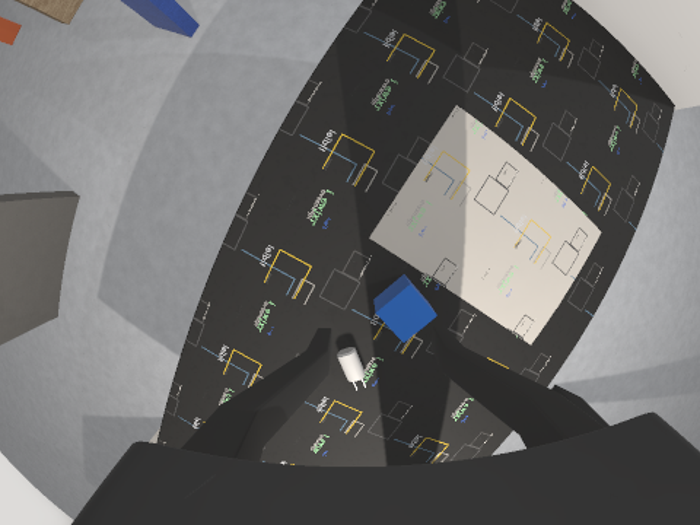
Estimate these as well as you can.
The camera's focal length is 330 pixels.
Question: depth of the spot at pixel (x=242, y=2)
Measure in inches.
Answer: About 43.5 inches

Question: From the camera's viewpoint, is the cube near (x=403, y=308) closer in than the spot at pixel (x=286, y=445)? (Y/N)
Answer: Y

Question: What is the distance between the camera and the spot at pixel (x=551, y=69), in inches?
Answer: About 14.0 inches

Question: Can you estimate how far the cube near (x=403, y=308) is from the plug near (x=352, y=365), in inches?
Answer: About 4.5 inches

